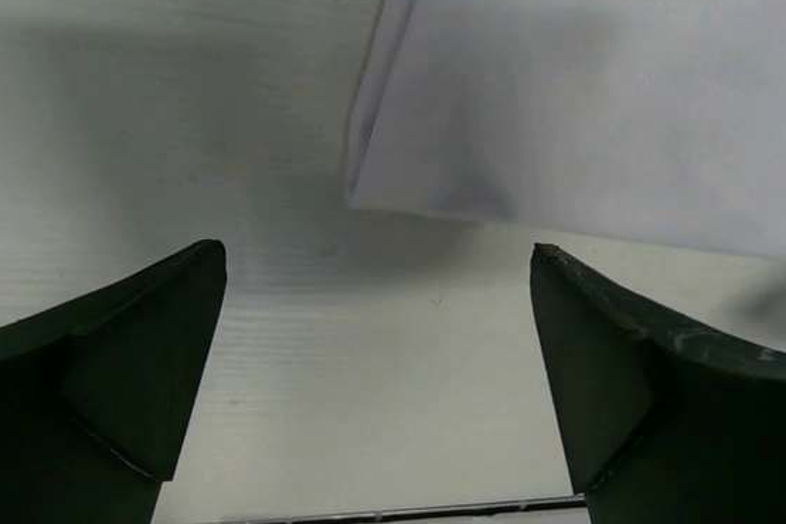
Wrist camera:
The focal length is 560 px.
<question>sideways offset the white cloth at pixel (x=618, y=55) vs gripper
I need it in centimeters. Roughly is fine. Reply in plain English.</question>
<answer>The TCP must translate sideways to align with the white cloth at pixel (x=618, y=55), by 6 cm right.</answer>
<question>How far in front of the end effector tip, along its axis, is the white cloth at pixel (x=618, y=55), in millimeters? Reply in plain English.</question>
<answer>Along where the gripper points, the separation between its tips and the white cloth at pixel (x=618, y=55) is 37 mm.</answer>
